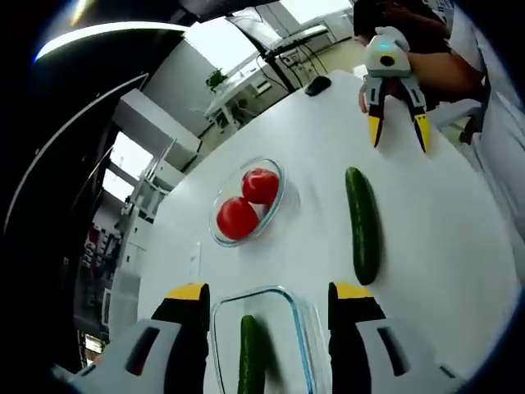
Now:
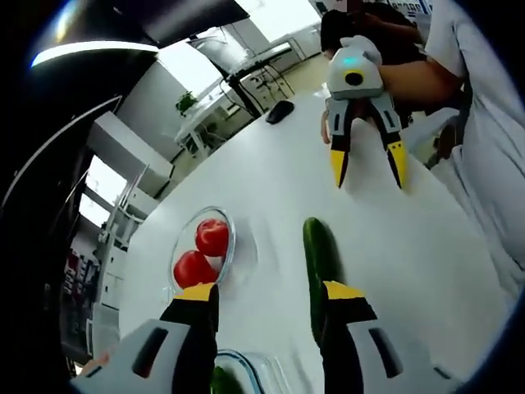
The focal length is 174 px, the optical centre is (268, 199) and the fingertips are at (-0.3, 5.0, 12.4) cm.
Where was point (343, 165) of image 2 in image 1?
[378, 129]
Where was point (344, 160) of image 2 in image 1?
[379, 125]
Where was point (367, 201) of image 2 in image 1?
[397, 160]
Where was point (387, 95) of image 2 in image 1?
[414, 77]
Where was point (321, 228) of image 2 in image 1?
[362, 177]
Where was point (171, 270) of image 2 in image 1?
[213, 217]
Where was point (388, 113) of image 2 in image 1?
[414, 91]
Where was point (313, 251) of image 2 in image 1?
[356, 193]
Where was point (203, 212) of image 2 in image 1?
[249, 163]
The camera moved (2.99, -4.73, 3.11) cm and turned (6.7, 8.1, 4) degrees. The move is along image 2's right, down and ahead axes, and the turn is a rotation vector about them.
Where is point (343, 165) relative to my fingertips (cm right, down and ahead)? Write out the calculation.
Same point in image 1: (378, 129)
Lens distortion: too large to triangulate
Estimated depth: about 20.8 cm
Right of the camera: about 9.8 cm
Down from the camera: about -4.4 cm
From the fingertips = (right, down, depth) - fingertips = (9.8, -4.4, 20.8) - (-0.3, 5.0, 12.4) = (10.1, -9.4, 8.4) cm
Between the fingers? no
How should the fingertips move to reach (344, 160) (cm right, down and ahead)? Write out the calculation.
Same point in image 1: (379, 125)
Lens distortion: too large to triangulate
Estimated depth: about 20.9 cm
Right of the camera: about 10.1 cm
Down from the camera: about -5.1 cm
From the fingertips = (right, down, depth) - fingertips = (10.1, -5.1, 20.9) - (-0.3, 5.0, 12.4) = (10.4, -10.1, 8.5) cm
Between the fingers? no
